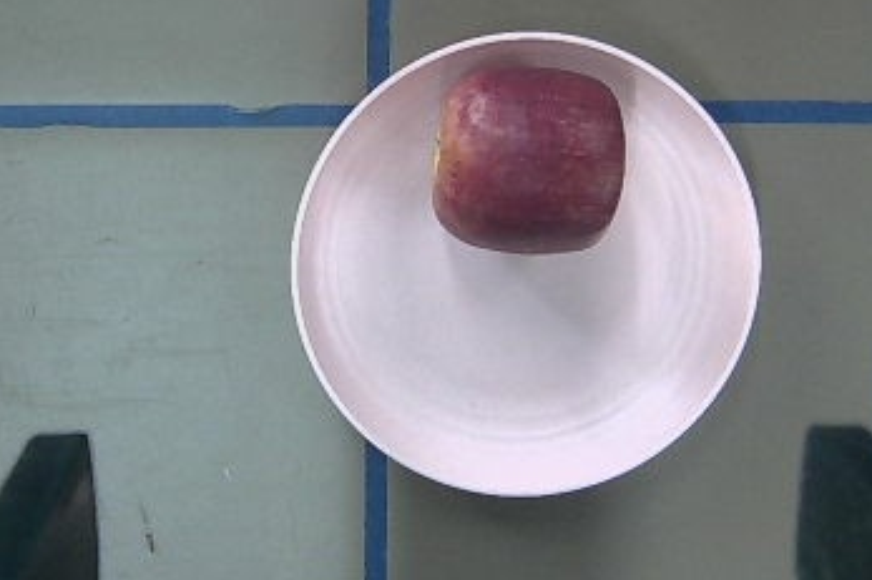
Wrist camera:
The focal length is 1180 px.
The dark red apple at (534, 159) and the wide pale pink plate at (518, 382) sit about 0.13 m from each other.
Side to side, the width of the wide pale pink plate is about 0.20 m.
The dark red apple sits 0.43 m from the camera.
